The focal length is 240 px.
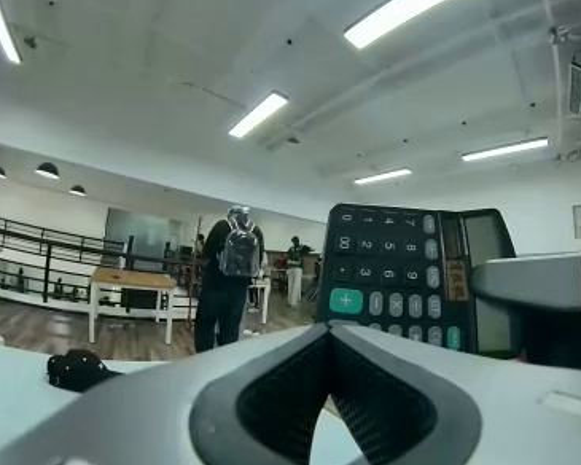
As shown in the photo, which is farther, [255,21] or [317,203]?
[317,203]

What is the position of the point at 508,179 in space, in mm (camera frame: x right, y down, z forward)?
(3896, -903, 3203)

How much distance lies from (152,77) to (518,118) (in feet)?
17.748

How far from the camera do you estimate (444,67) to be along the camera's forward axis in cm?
191.5

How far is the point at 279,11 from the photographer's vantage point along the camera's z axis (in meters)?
1.881

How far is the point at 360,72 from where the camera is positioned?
2480 millimetres

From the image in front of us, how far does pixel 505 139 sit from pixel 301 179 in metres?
3.992

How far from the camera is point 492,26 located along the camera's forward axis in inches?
51.15

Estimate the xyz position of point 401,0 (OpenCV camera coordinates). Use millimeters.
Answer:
(607, -1357, 937)

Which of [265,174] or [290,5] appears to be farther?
[265,174]

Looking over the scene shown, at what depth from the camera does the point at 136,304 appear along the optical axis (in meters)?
3.503

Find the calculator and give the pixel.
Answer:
(395, 276)

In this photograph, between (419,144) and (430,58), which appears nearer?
(430,58)

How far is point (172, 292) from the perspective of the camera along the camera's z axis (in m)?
2.758

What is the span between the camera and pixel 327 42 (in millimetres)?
2163

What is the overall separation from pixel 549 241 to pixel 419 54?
146.99 inches

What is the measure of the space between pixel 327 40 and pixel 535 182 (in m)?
4.126

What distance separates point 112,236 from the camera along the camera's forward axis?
7344mm
